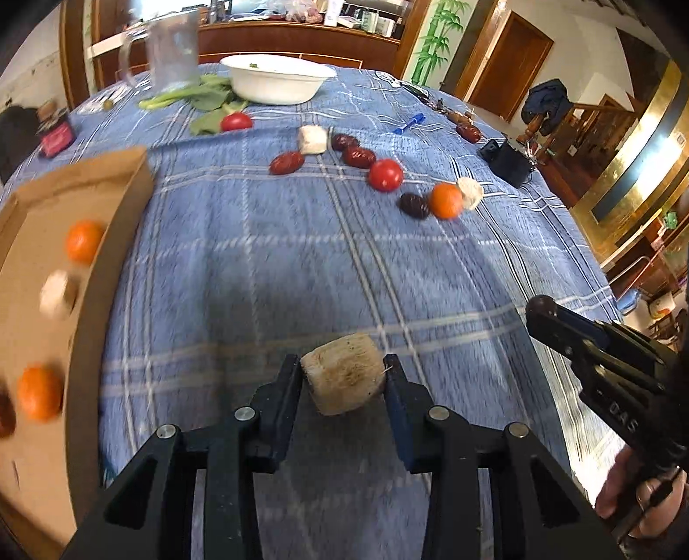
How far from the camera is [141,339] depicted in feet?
0.383

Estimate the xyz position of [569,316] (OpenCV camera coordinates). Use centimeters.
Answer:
(15.9, 2.3, 14.0)

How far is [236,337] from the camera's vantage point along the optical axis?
0.133m

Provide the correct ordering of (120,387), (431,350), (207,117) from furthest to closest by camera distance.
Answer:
(207,117), (431,350), (120,387)

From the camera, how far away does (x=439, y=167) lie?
0.907 ft

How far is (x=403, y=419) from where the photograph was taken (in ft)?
0.244

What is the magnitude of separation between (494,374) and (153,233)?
25.4cm

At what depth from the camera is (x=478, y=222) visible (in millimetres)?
237

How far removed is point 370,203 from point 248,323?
5.34 inches

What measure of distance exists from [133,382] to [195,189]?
0.149 meters

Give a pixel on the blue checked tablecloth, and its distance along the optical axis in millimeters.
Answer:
(255, 267), 157 millimeters

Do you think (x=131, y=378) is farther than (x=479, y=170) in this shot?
No

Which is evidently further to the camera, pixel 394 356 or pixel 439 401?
pixel 439 401

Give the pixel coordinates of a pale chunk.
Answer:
[57,294]

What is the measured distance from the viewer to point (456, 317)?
17.1 centimetres

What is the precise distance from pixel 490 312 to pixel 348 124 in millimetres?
257

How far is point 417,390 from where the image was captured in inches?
3.41

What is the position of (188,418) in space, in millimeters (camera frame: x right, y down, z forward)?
(-77, 67, 103)

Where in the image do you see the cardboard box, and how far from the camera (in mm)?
[119,240], 124 mm

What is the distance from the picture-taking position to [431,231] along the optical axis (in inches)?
8.39
